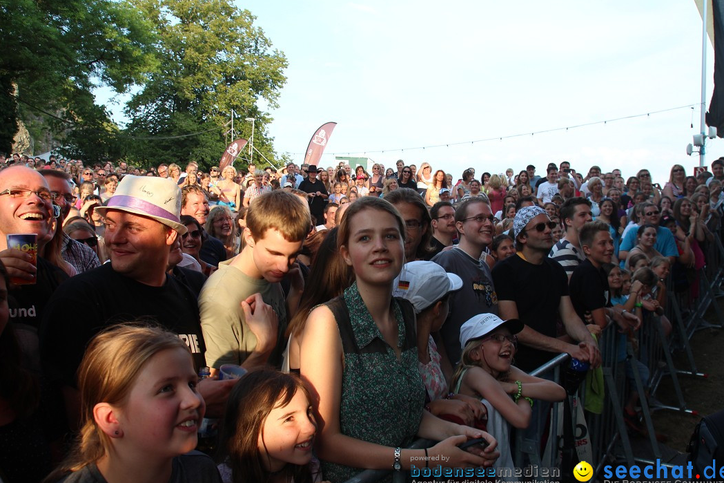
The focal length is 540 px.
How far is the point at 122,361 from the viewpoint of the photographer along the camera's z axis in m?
1.66

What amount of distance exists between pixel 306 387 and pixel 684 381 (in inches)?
283

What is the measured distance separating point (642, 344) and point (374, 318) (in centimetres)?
499

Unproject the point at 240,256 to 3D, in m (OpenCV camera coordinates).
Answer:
(-0.62, 0.07, 2.75)

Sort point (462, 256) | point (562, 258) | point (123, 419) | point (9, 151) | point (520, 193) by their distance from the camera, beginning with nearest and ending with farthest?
point (123, 419) → point (462, 256) → point (562, 258) → point (520, 193) → point (9, 151)

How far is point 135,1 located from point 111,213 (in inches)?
1888

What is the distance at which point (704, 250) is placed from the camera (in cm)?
963

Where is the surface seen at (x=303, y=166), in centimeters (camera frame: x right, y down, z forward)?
(-199, -255, 1818)

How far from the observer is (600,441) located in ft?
15.7

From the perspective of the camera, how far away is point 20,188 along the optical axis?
2.53 metres

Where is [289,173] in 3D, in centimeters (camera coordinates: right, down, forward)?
(-232, -216, 1713)

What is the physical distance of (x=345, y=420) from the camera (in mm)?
2120

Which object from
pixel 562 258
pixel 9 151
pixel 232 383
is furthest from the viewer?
pixel 9 151

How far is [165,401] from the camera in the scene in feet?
5.41

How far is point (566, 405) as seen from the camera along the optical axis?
3.63m

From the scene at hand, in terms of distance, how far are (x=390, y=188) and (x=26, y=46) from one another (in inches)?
954

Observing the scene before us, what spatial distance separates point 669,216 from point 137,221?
920cm

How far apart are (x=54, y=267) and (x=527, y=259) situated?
135 inches

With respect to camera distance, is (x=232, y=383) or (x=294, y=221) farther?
(x=294, y=221)

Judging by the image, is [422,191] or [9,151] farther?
[9,151]

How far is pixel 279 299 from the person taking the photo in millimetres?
2960

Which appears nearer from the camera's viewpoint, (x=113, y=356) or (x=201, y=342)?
(x=113, y=356)

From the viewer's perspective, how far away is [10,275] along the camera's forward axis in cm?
208
